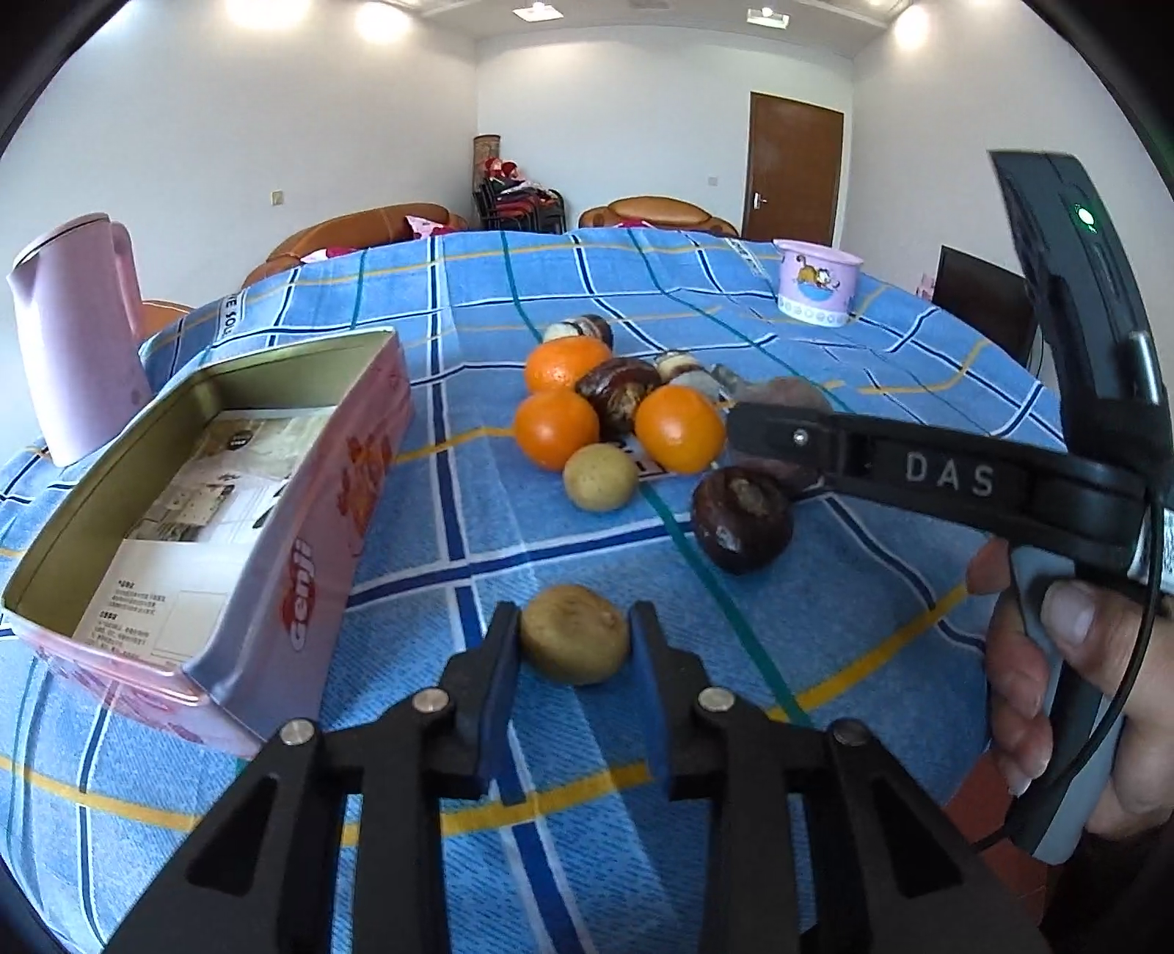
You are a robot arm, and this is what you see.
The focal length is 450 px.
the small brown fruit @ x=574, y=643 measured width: 2.7 centimetres
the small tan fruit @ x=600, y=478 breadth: 2.8 centimetres
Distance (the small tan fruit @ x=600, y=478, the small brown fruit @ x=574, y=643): 7.1 centimetres
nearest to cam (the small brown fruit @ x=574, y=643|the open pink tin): the small brown fruit
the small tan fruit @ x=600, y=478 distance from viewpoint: 15.9 centimetres
